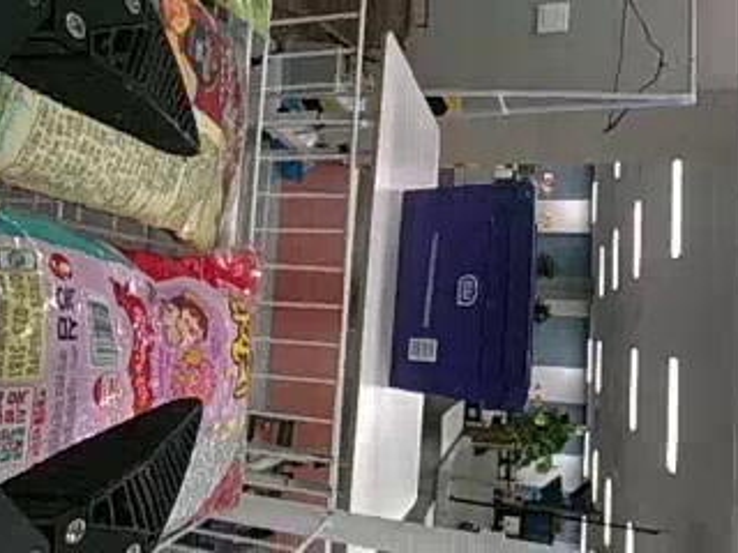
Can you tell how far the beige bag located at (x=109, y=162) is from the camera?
0.227 m

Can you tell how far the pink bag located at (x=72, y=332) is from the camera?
0.194 m

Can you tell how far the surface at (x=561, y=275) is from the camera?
8.026 m

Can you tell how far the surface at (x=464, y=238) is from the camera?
1.176 m

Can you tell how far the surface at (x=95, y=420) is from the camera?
0.202 m

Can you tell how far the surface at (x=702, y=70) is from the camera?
1.743 m

